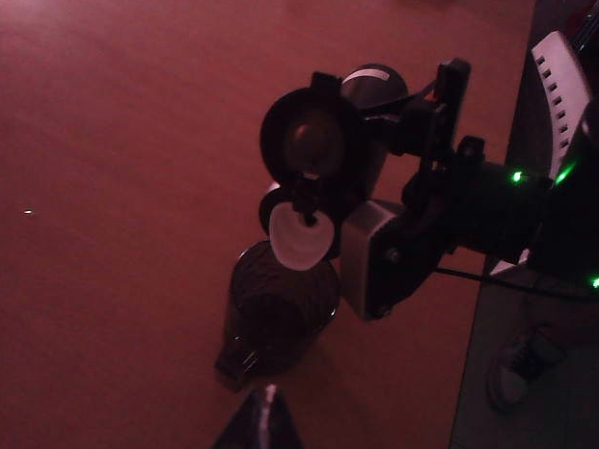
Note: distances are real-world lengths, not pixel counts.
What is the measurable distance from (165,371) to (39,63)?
38.9 cm

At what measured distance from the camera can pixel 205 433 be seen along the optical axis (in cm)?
33.2

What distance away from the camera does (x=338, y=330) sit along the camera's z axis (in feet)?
1.31

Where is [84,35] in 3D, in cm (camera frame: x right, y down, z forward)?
(-26.6, -23.5, 55.0)

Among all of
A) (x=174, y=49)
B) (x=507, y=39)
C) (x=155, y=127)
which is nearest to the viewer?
(x=155, y=127)

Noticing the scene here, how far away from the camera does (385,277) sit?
0.24 meters

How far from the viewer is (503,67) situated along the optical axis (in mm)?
692

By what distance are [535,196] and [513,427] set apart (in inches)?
45.00

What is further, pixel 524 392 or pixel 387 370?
pixel 524 392

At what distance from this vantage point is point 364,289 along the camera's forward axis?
0.24m

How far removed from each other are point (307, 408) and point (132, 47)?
474 mm

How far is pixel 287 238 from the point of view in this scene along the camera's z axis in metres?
0.27

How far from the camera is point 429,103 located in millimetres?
253

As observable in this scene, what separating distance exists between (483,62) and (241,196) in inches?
18.66

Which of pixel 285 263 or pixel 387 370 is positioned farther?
pixel 387 370

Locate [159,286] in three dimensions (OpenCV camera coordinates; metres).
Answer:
(-0.123, 0.055, 0.389)

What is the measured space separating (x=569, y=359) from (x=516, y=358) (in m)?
0.23

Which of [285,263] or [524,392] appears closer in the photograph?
[285,263]

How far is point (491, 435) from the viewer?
113.0 cm

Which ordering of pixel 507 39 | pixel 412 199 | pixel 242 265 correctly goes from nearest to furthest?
1. pixel 412 199
2. pixel 242 265
3. pixel 507 39

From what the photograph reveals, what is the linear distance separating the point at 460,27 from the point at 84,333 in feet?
2.37

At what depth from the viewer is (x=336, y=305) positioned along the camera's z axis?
0.31 m

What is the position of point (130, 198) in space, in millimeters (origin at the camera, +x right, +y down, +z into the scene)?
(-165, -25, 433)
